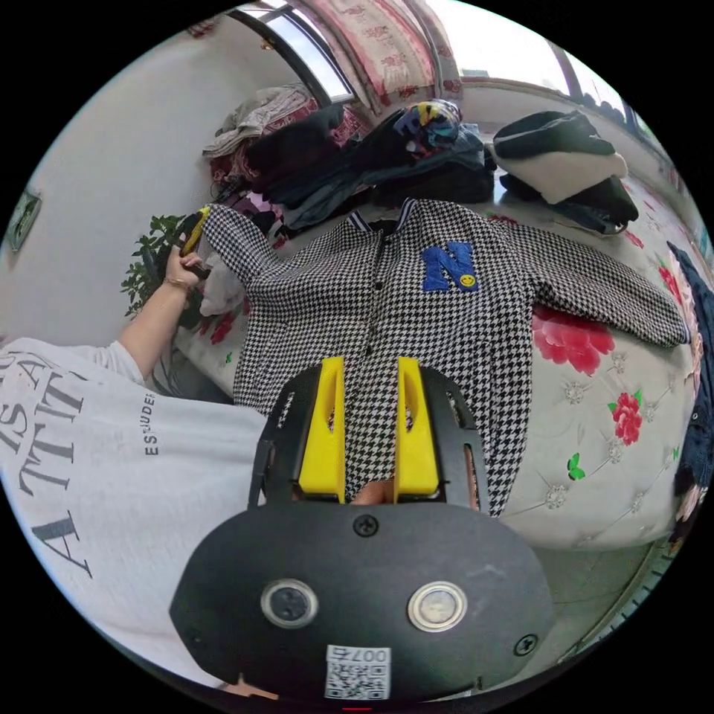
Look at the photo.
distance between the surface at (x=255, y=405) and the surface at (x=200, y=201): 1223 mm.
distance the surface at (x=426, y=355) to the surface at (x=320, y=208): 608 mm.
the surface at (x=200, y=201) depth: 738 mm.
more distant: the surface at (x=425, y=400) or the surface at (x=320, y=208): The surface at (x=320, y=208).
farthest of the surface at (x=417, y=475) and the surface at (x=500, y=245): The surface at (x=500, y=245).
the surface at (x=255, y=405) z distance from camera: 371 mm.
